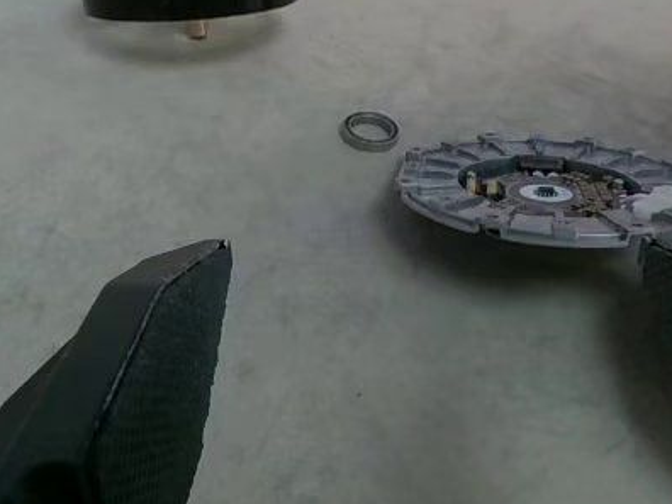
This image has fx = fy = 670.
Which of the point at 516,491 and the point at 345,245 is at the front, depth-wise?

the point at 516,491

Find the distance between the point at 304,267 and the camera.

0.159 m

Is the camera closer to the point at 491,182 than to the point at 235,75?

yes

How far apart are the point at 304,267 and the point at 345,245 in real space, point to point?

0.014 m

